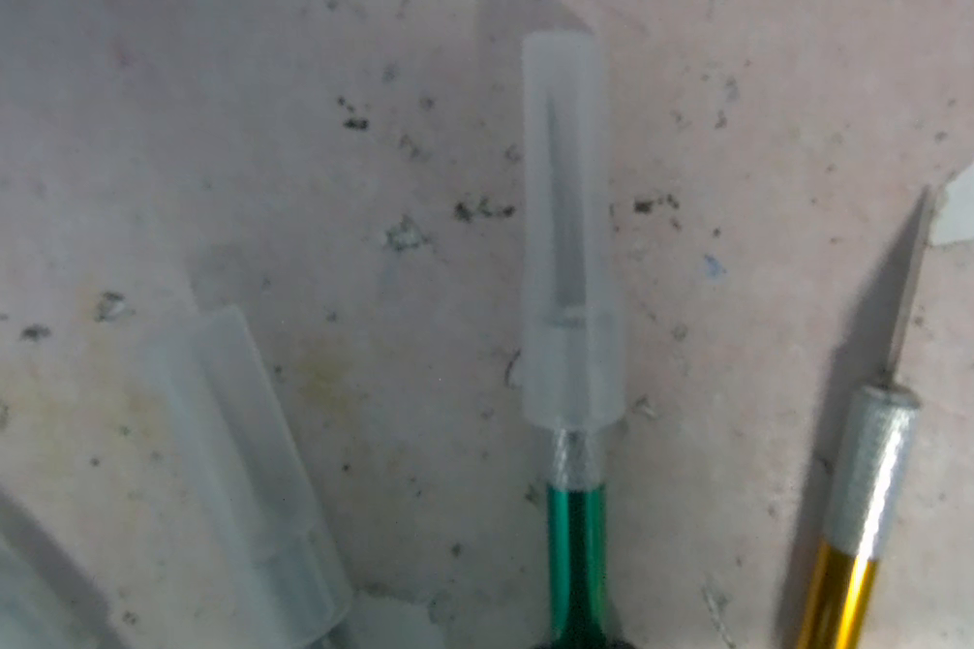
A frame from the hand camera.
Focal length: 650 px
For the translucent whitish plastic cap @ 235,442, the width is 1.5 cm.
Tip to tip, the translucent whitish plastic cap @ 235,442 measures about 4.4 cm.
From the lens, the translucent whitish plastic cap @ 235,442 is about 8.5 cm away.
